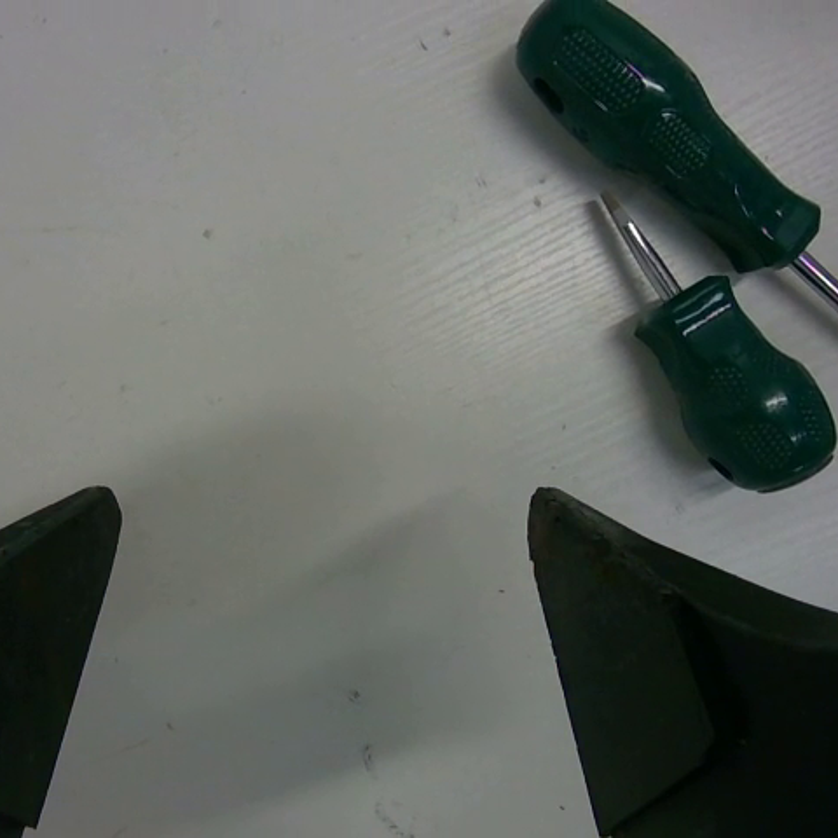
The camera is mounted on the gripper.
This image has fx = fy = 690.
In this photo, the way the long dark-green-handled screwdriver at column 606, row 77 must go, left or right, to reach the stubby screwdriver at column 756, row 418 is right.
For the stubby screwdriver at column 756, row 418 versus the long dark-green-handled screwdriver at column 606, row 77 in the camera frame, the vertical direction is down.
